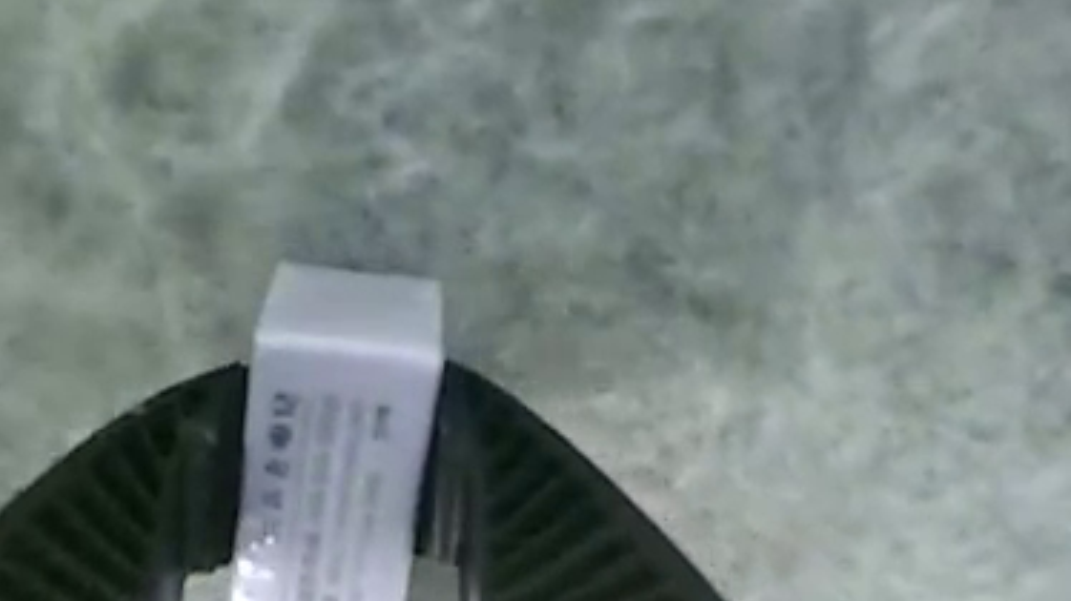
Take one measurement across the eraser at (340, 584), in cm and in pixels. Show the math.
True size ≈ 1.6 cm
Edges: (232, 573), (408, 592)
Size in the image = √((408 − 232)² + (592 − 573)²) = 177 px
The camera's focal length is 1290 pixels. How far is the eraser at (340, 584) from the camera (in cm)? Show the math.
Distance = focal length × true size ÷ size in the image = 1290 × 1.6 ÷ 177 = 11.7 cm
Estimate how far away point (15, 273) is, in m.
0.126
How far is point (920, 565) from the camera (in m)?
0.136
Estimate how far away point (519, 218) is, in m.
0.122
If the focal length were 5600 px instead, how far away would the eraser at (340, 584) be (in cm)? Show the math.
Distance = focal length × true size ÷ size in the image = 5600 × 1.6 ÷ 177 = 50.6 cm
